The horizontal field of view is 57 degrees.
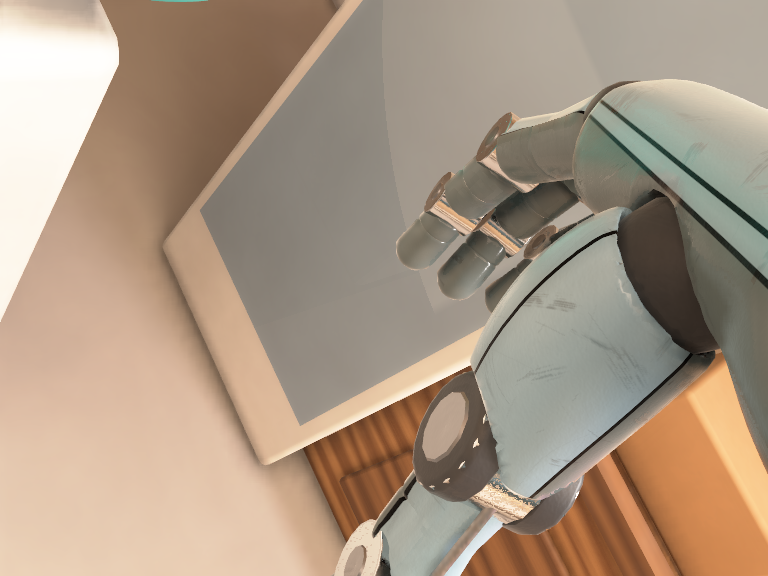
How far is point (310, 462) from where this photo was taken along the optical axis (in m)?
1.197

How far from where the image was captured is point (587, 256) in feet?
0.347

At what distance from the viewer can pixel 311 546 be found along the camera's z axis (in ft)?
3.769

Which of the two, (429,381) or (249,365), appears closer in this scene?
(429,381)

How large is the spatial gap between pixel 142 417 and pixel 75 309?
0.197 m

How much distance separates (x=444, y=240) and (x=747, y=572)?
0.739m

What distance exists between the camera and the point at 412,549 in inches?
5.04

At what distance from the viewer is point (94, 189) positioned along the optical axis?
1.187m

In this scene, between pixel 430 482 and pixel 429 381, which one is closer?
pixel 430 482

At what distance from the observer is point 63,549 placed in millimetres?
945

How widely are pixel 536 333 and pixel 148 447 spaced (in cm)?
105.4

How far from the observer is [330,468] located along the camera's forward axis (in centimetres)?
115.9

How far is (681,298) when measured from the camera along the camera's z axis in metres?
0.099

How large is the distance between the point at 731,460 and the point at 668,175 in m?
0.770

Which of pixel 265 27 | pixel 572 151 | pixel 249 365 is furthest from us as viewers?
pixel 265 27

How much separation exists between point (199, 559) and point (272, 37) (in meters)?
1.115

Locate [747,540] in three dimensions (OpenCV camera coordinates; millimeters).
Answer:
(397, 276, 768)

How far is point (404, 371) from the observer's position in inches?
33.34

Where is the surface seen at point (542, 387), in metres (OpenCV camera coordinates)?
(0.025, 0.015, 0.109)

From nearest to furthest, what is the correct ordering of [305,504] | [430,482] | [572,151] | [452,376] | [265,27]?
[430,482] < [572,151] < [452,376] < [305,504] < [265,27]

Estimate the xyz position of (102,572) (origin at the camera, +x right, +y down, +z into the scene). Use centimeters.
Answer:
(-38.4, 38.9, 96.1)

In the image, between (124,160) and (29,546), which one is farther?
(124,160)

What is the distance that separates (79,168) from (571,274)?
1225mm
